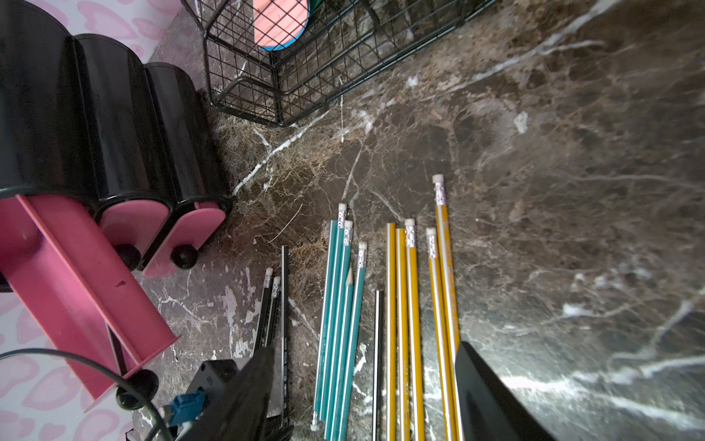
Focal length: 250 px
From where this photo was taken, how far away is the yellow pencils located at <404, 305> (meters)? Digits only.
0.18
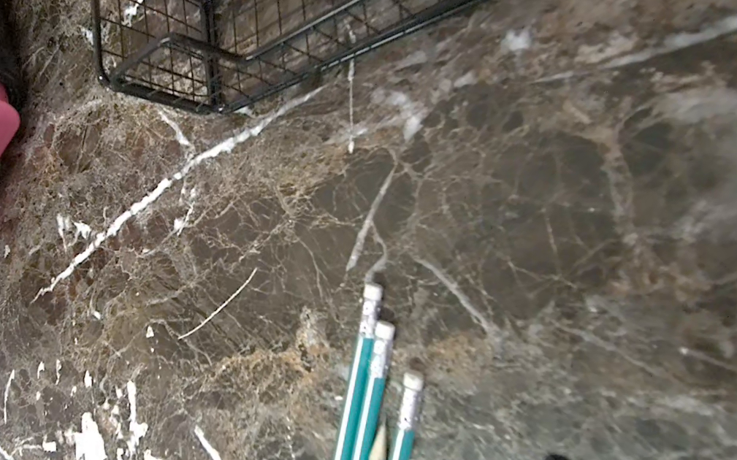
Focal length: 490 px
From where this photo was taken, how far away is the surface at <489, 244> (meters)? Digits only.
0.19
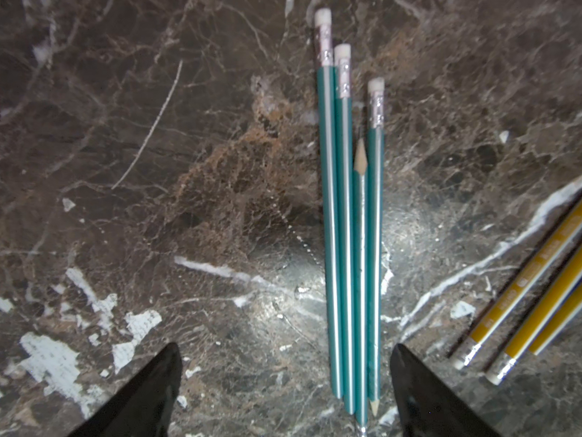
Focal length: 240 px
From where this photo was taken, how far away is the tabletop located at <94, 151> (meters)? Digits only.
0.12
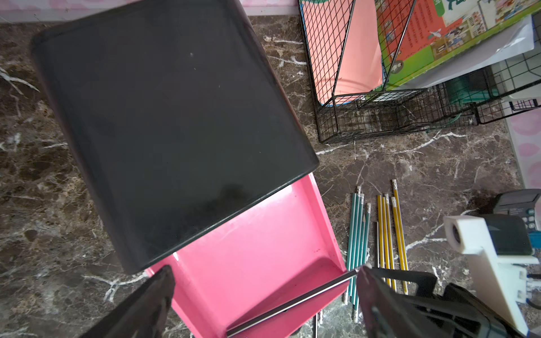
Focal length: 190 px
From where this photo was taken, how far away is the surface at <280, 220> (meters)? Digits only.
0.23
